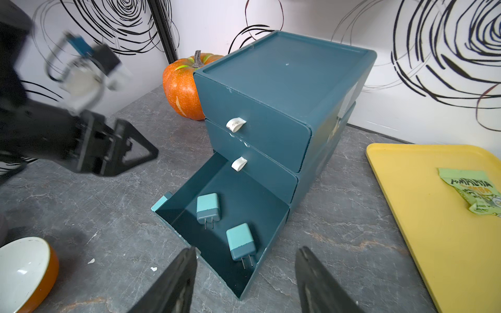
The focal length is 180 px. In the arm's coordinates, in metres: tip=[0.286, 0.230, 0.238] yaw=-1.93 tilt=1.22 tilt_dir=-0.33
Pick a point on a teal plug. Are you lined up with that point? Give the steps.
Teal plug: pixel (207, 201)
Spot straight below the gripper: (257, 305)
Offset right in the image ≈ -0.089 m
Offset up in the image ≈ 0.143 m
Image right, in the arm's axes = (cos(yaw), sin(yaw)) = (cos(-1.93), sin(-1.93)) = (-0.352, -0.936)
Image up, in the arm's axes = (-sin(yaw), cos(yaw)) = (0.936, -0.352)
Move = offset right × image right + offset up × image up = -0.089 × (-0.352, -0.936) + 0.143 × (0.936, -0.352) = (0.165, 0.033) m
Goal = tip + move = (0.286, 0.230) + (0.165, 0.033) = (0.451, 0.263) m
Distance to move = √(0.165² + 0.033²) = 0.168 m
Lined up (within 0.02 m)? 0.168 ≥ 0.02, so no
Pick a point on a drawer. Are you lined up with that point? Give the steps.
Drawer: pixel (270, 174)
Spot straight below the gripper: (257, 305)
Offset right in the image ≈ 0.028 m
Offset up in the image ≈ 0.133 m
Image right, in the arm's axes = (cos(yaw), sin(yaw)) = (cos(-1.93), sin(-1.93)) = (-0.352, -0.936)
Image up, in the arm's axes = (-sin(yaw), cos(yaw)) = (0.936, -0.352)
Move = offset right × image right + offset up × image up = 0.028 × (-0.352, -0.936) + 0.133 × (0.936, -0.352) = (0.115, -0.073) m
Goal = tip + move = (0.286, 0.230) + (0.115, -0.073) = (0.401, 0.157) m
Distance to move = √(0.115² + (-0.073)²) = 0.136 m
Lined up (within 0.02 m)? 0.136 ≥ 0.02, so no
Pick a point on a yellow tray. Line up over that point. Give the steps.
Yellow tray: pixel (453, 238)
Spot straight below the gripper: (257, 305)
Offset right in the image ≈ 0.340 m
Offset up in the image ≈ 0.086 m
Image right, in the arm's axes = (cos(yaw), sin(yaw)) = (cos(-1.93), sin(-1.93)) = (-0.352, -0.936)
Image up, in the arm's axes = (-sin(yaw), cos(yaw)) = (0.936, -0.352)
Move = offset right × image right + offset up × image up = 0.340 × (-0.352, -0.936) + 0.086 × (0.936, -0.352) = (-0.039, -0.349) m
Goal = tip + move = (0.286, 0.230) + (-0.039, -0.349) = (0.247, -0.119) m
Distance to move = √((-0.039)² + (-0.349)²) = 0.351 m
Lined up before the move (within 0.02 m)? 0.351 ≥ 0.02, so no
